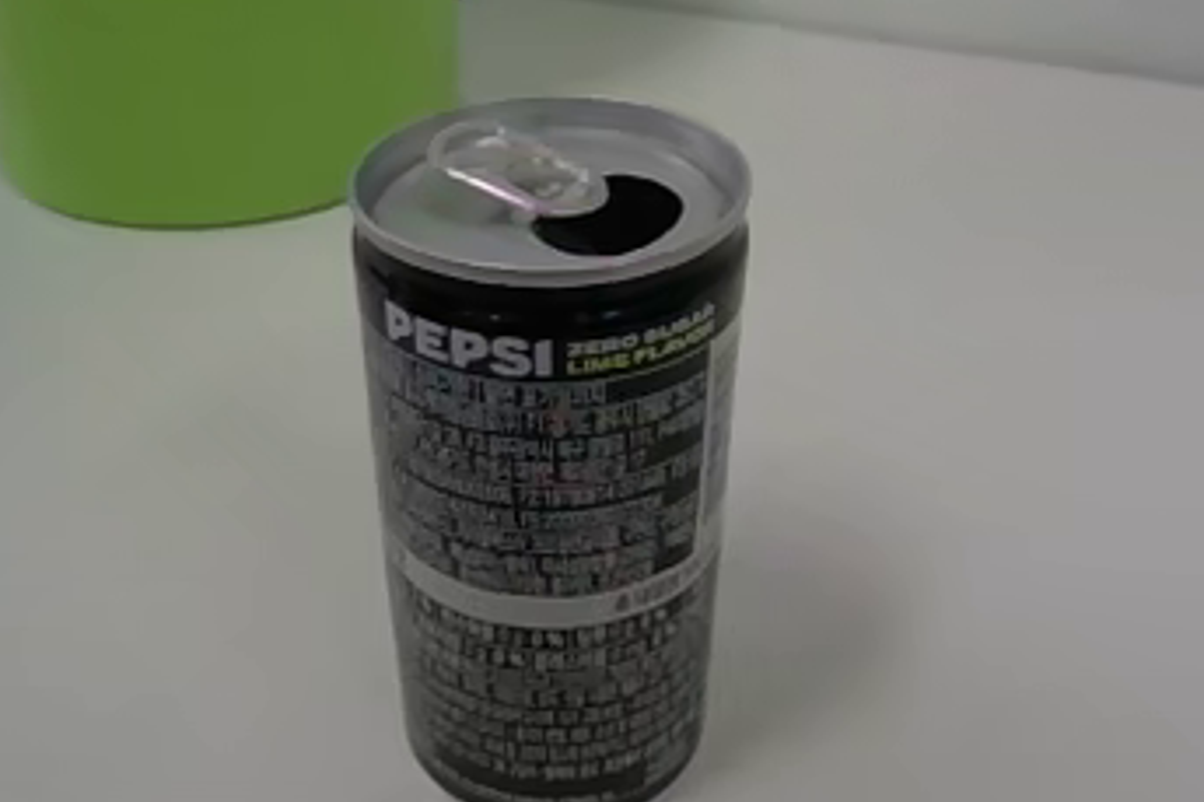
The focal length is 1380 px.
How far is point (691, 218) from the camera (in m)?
0.172
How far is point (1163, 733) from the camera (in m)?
0.234
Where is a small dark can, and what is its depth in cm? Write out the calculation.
Pixel: (551, 478)
Edge pixels: (376, 462), (726, 462)
Apparent span = 726 - 376 = 350 px
Physical span ≈ 4.9 cm
Distance from the camera = focal length * physical span / apparent span = 1380 * 4.9 / 350 = 19.3 cm
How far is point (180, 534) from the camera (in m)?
0.286
